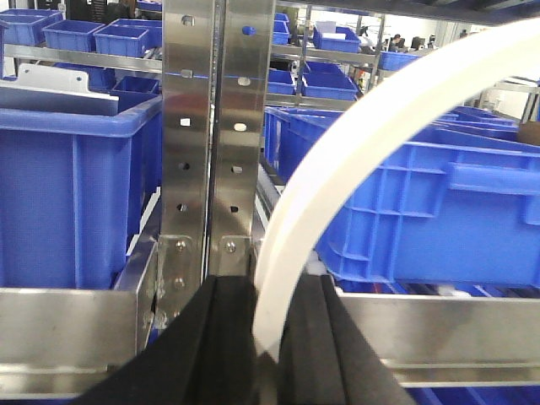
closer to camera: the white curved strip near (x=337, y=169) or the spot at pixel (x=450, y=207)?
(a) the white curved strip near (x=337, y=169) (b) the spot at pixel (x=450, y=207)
a
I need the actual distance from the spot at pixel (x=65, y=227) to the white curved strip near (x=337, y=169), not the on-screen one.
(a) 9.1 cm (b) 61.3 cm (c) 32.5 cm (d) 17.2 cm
c
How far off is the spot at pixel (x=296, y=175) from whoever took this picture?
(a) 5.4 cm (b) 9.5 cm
b
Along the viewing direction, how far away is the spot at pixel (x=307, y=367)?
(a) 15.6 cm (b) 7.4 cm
b
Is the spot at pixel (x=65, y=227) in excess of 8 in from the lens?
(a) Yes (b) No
a
